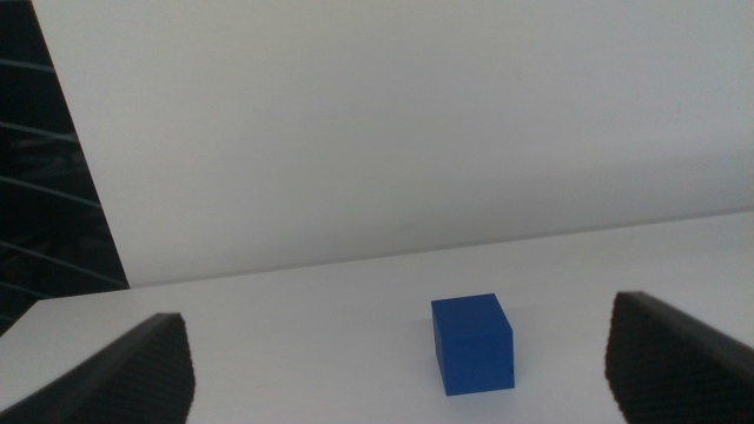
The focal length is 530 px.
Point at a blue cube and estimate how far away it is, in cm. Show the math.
Position in the image: (473, 328)
Edges: (468, 297), (480, 391)
Apparent size = √((480 - 468)² + (391 - 297)²) = 95 px
Real size ≈ 6.8 cm
Depth = focal length × real size / apparent size = 530 × 6.8 / 95 = 37.9 cm
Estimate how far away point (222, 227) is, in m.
0.622
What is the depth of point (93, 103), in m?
0.559
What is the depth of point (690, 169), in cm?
63.0
